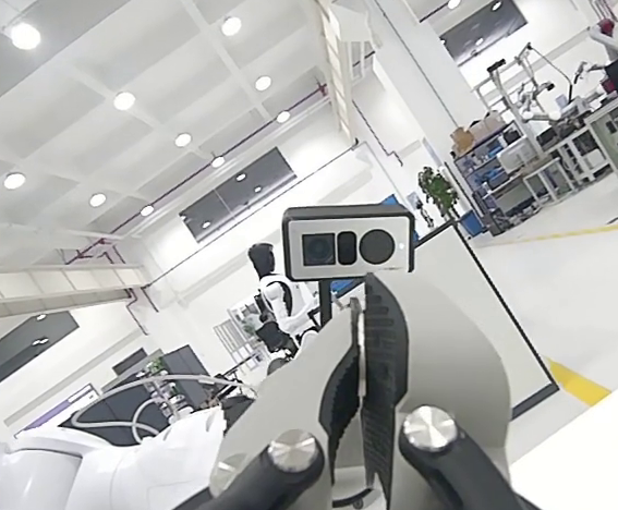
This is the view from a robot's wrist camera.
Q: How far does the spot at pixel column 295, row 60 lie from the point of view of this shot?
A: 654.8 centimetres.
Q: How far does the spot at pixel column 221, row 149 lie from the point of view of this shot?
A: 718.9 centimetres.
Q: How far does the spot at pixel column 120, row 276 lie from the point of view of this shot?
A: 700.9 centimetres.
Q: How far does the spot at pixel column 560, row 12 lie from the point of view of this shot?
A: 646.7 centimetres.
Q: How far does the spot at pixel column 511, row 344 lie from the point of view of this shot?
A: 223.7 centimetres.
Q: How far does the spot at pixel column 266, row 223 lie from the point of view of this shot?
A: 673.4 centimetres.
